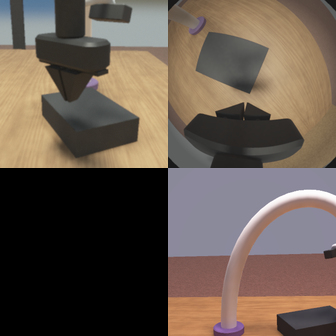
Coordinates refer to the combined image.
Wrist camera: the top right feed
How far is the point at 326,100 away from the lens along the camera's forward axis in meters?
0.244

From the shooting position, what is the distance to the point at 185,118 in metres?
0.269

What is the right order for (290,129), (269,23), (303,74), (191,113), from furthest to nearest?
(191,113) > (303,74) > (269,23) > (290,129)

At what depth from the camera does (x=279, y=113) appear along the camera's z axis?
24.4 cm

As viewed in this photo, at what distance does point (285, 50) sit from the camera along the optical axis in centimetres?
19.0

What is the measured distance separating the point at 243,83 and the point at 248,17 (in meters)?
0.233

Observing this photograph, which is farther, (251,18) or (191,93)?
(191,93)

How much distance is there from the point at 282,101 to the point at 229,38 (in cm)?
25.9

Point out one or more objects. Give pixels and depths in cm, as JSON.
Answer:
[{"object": "box", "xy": [231, 60], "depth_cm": 15.2}]

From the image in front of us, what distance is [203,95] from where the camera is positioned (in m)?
0.225

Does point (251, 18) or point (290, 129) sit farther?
point (251, 18)

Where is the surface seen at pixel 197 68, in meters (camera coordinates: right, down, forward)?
(-0.157, -0.046, 0.153)

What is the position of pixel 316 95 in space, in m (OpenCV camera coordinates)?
(0.318, 0.055, 0.230)

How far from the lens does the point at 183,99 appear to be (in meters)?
0.233

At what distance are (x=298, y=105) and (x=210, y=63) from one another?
349mm

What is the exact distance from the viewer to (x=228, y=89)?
21.9 cm

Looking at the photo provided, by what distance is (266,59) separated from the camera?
0.198 meters

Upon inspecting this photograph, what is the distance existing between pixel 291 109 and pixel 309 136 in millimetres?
369
